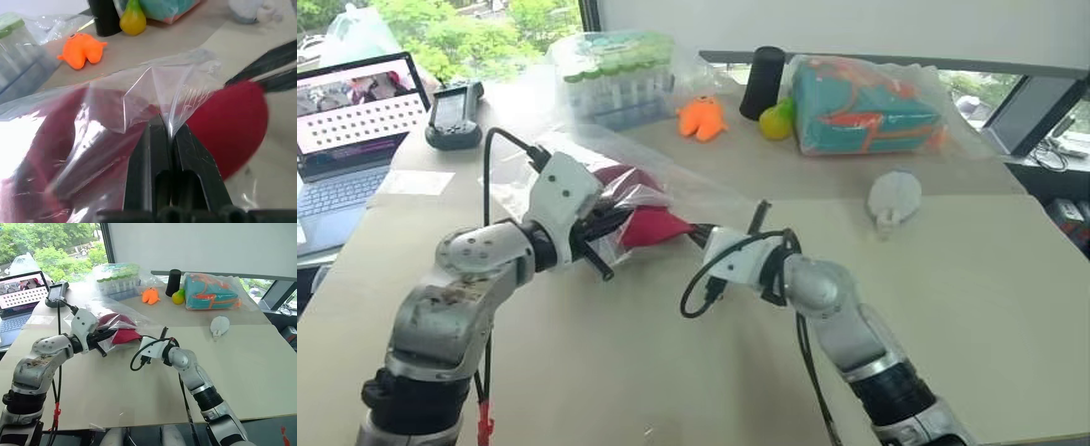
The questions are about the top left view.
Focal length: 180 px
Camera-to-point <144, 32> range?
1. 175 mm
2. 427 mm
3. 668 mm
4. 273 mm
2
does point <73, 78> sit closer to the lens than point <250, 203> does
1. Yes
2. No
2
For my depth test, please say which of point <20, 90> and point <56, 57> is the farther object.
1. point <56, 57>
2. point <20, 90>
1
Now determine: point <95, 43> or point <181, 128>, which is farther from the camera?
1. point <181, 128>
2. point <95, 43>
2
